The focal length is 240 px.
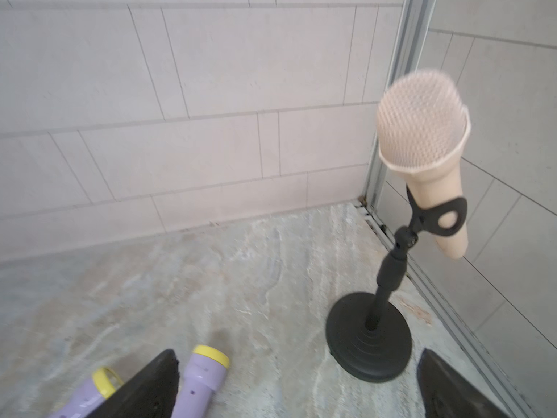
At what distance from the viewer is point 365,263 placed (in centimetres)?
43.0

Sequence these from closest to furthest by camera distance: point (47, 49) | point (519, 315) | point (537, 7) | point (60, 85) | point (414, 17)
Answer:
1. point (537, 7)
2. point (519, 315)
3. point (47, 49)
4. point (60, 85)
5. point (414, 17)

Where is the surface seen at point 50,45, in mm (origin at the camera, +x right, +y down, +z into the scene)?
(-278, -187, 328)

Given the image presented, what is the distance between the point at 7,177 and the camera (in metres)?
0.40

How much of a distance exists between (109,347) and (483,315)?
524mm

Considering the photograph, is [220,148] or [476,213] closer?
[476,213]

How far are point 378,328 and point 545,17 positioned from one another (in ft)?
1.17

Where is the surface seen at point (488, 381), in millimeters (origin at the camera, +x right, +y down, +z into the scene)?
(266, 203, 281)

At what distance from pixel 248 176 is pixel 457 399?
462 millimetres

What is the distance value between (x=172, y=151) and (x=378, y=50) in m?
0.39

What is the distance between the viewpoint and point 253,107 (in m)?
0.43

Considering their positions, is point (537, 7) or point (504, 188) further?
point (504, 188)

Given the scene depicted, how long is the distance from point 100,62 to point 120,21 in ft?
0.18

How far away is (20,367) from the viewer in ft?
1.07

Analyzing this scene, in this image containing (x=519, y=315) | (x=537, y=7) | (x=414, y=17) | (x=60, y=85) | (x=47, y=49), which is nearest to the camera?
(x=537, y=7)

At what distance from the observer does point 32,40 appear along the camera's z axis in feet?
1.06

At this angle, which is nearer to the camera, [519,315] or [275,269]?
[519,315]

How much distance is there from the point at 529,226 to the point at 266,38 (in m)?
0.42

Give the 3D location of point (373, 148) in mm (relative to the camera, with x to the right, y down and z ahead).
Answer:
(210, -123, 530)

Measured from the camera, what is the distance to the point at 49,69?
339 millimetres

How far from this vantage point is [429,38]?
36.2 centimetres

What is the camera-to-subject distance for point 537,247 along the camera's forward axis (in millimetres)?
255

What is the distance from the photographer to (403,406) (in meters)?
0.27
